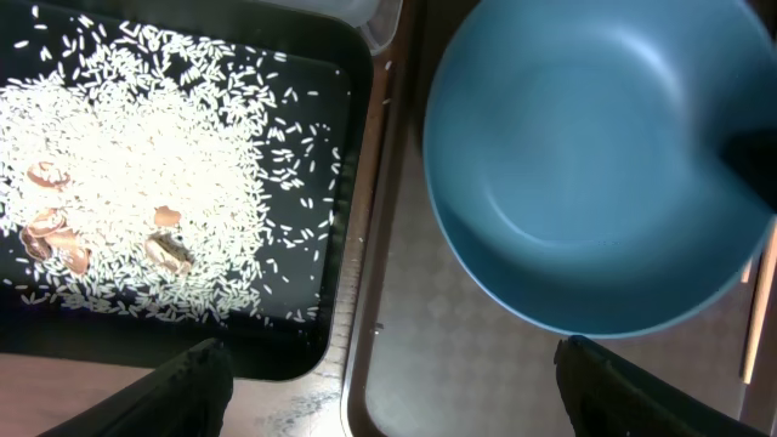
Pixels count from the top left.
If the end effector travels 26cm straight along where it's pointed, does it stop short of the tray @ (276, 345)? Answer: No
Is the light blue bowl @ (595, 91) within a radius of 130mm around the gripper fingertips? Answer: No
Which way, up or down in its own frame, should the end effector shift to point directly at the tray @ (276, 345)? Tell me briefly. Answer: It's down.
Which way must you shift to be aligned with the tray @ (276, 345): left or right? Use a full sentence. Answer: The lateral correction needed for the tray @ (276, 345) is to the left.
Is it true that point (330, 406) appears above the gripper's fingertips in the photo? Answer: No.
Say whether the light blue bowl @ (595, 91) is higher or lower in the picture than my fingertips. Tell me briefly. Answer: The light blue bowl @ (595, 91) is higher in the picture.
